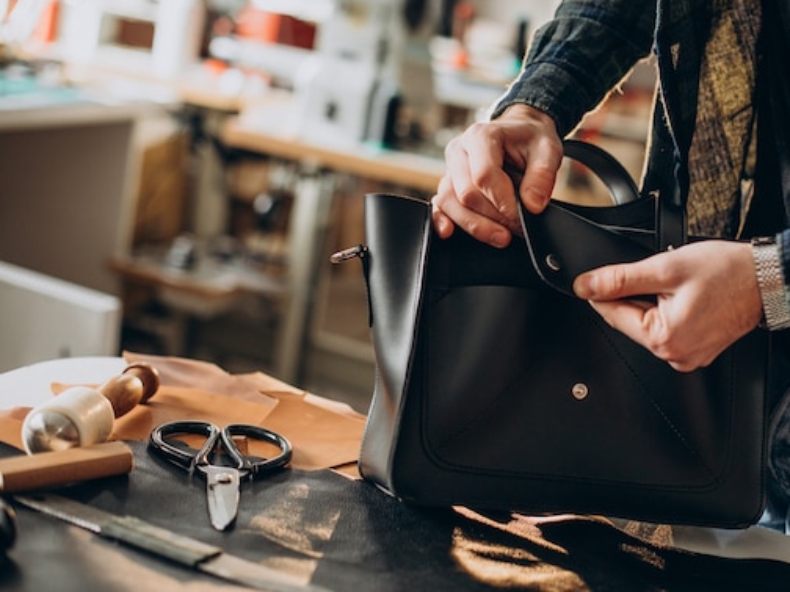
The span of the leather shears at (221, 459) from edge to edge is 0.3 ft.
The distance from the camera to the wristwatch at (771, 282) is 4.5 ft.
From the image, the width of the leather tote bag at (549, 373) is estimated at 0.9 ft.
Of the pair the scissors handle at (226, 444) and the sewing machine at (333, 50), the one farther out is the sewing machine.
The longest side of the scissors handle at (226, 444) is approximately 0.4 ft.
